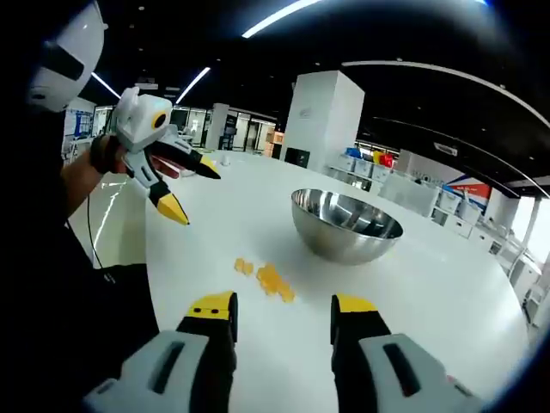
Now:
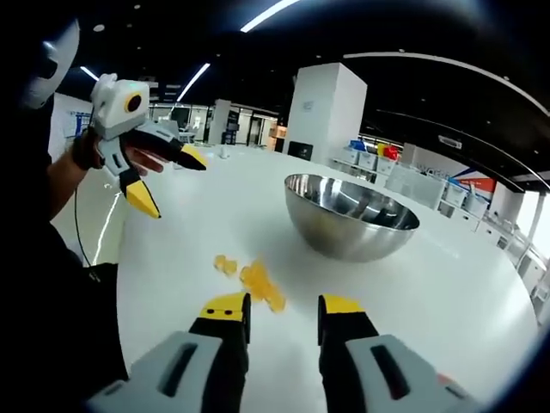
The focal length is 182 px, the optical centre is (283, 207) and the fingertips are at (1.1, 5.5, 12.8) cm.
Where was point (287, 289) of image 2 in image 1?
[295, 288]
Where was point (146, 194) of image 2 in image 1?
[176, 205]
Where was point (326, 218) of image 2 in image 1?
[325, 229]
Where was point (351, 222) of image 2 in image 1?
[345, 233]
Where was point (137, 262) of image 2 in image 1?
[165, 264]
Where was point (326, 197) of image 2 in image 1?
[324, 209]
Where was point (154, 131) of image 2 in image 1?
[173, 142]
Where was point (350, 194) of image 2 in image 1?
[345, 206]
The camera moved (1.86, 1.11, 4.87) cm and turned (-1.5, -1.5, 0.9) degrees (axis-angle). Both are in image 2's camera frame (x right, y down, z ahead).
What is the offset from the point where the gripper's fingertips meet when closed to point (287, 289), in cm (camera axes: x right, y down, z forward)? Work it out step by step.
Same point in image 1: (295, 288)
Lens distortion: small
With the camera's turn undone = (295, 288) rotated by (1.5, 1.5, -0.9) degrees = (301, 282)
Disparity in x = 301 - 287 = 14 px
Pixels from centre = 301 - 283 = 18 px
Depth = (focal length × move right - pixels from centre × move ahead) / disparity = (182 × 1.86 - 18 × 4.87) / 14 = (338.52 - 87.66) / 14 = 250.86 / 14 = 17.9 cm
Right of the camera ≈ 0.5 cm
Down from the camera ≈ 8.7 cm
Offset = (right, down, depth) - fingertips = (0.5, 8.7, 17.9) - (1.1, 5.5, 12.8) = (-0.6, 3.2, 5.1) cm
Is that point where the fingertips would close? no
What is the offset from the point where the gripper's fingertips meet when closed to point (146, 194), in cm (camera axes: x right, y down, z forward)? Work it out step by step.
Same point in image 1: (176, 205)
Lens distortion: too large to triangulate
Depth ≈ 15.1 cm
Right of the camera ≈ -14.4 cm
Down from the camera ≈ -1.3 cm
Offset = (right, down, depth) - fingertips = (-14.4, -1.3, 15.1) - (1.1, 5.5, 12.8) = (-15.5, -6.8, 2.3) cm
Is that point where the fingertips would close? no
